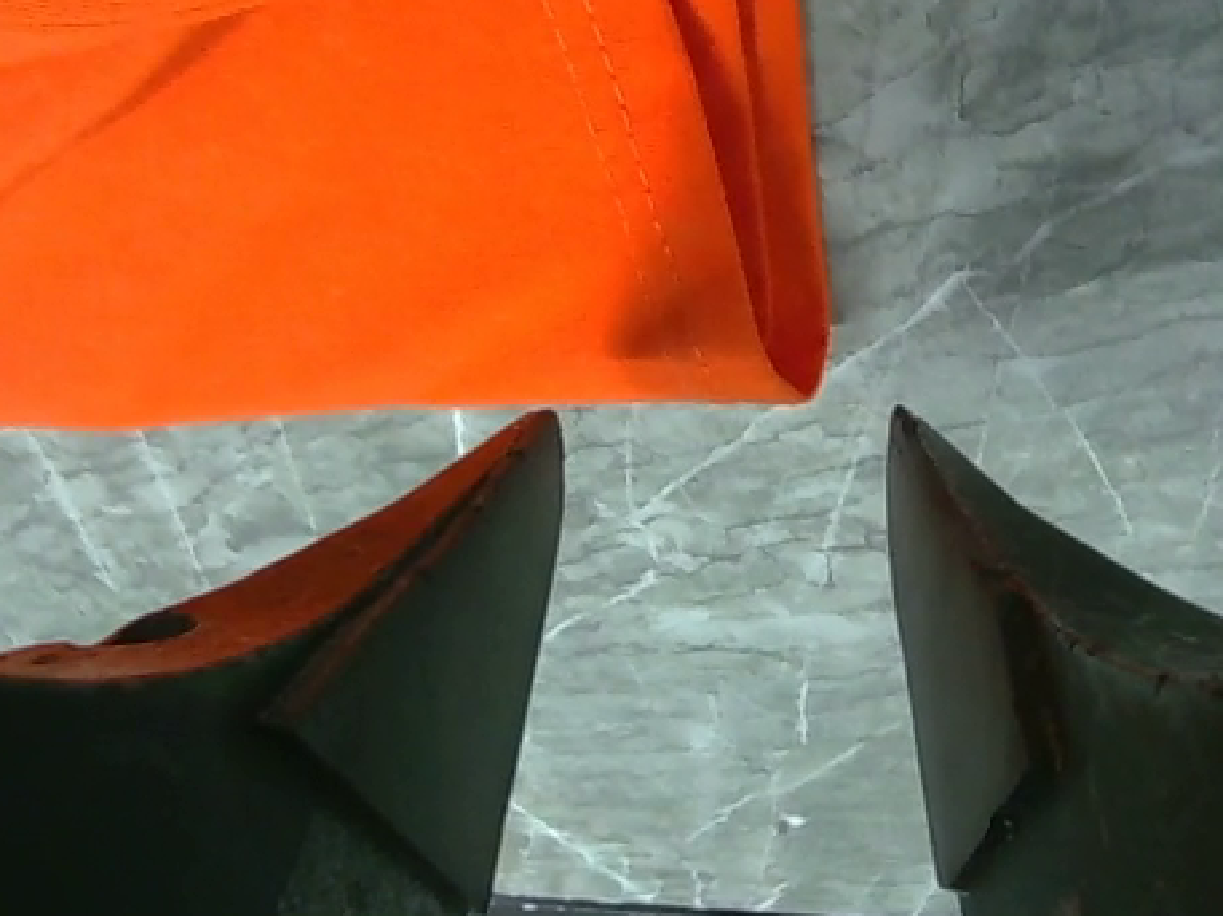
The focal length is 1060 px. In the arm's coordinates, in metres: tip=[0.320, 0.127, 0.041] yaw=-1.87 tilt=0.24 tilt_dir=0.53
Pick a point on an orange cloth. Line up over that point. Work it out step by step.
Orange cloth: at (341, 17)
Going straight down, the gripper lands at: (746, 346)
Offset right in the image ≈ -0.056 m
Offset up in the image ≈ 0.048 m
Image right, in the arm's axes = (cos(yaw), sin(yaw)) = (cos(-1.87), sin(-1.87)) = (-0.295, -0.956)
Image up, in the arm's axes = (-sin(yaw), cos(yaw)) = (0.956, -0.295)
Move = offset right × image right + offset up × image up = -0.056 × (-0.295, -0.956) + 0.048 × (0.956, -0.295) = (0.062, 0.039) m
Goal = tip + move = (0.320, 0.127) + (0.062, 0.039) = (0.382, 0.166) m
Distance to move = √(0.062² + 0.039²) = 0.073 m
Lined up before moving (within 0.02 m)? 0.073 ≥ 0.02, so no
